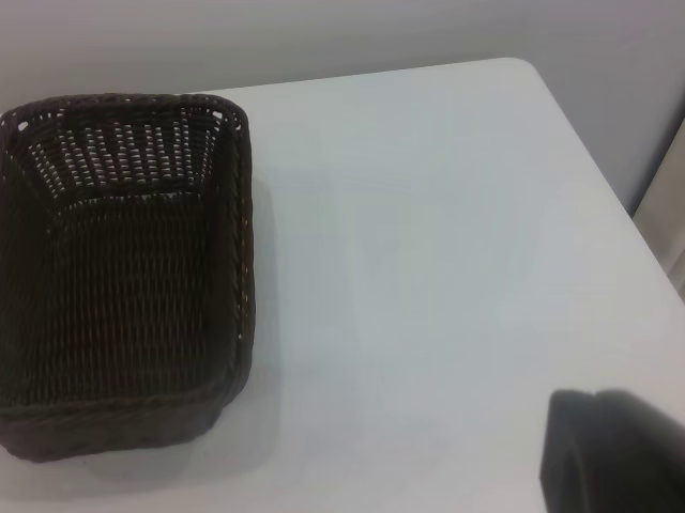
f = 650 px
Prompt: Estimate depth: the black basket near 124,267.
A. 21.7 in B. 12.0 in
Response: A

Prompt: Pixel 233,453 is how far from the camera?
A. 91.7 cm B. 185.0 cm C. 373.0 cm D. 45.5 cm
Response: D

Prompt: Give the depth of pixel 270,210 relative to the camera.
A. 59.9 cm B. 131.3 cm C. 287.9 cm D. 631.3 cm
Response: A

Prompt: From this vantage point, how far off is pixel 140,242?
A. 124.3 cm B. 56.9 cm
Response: B

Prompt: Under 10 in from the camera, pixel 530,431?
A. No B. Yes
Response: A

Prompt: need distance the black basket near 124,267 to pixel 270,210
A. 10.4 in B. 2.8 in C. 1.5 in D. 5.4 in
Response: D

